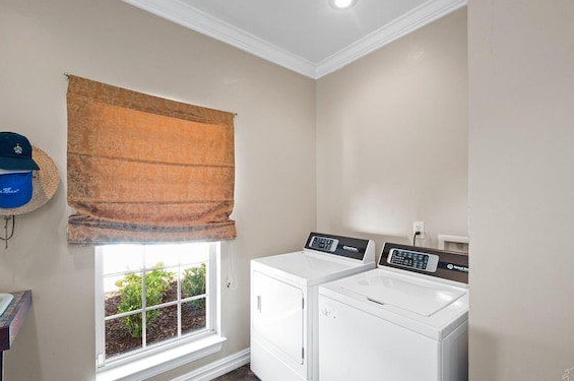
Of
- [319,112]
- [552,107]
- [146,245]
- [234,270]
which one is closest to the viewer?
[552,107]

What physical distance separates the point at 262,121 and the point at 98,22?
4.14ft

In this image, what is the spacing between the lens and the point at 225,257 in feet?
7.34

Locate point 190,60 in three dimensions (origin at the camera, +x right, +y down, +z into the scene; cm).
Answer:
(-71, -96, 207)

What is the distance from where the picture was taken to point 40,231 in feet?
5.07

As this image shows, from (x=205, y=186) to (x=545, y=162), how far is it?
1.88 m

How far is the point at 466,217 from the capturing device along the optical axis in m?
1.79

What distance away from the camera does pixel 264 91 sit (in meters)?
2.48

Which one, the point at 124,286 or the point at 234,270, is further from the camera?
the point at 234,270

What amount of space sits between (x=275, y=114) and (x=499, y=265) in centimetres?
200

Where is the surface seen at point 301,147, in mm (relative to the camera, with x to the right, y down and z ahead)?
(142, -421, 2744)

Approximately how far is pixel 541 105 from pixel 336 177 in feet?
5.80

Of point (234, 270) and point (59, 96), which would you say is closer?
point (59, 96)

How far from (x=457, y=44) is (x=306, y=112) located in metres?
1.37

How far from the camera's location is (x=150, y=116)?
1.87 meters

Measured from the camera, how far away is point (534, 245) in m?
0.99

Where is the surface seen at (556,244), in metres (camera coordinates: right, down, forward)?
(0.93, 0.19, 0.95)

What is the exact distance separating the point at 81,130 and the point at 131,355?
1.46 meters

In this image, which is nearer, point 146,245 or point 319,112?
point 146,245

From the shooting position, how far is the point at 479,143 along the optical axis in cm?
113

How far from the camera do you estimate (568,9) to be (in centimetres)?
91

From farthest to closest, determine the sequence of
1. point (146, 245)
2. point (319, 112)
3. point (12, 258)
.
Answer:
point (319, 112), point (146, 245), point (12, 258)

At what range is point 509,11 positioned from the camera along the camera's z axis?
1.04 meters
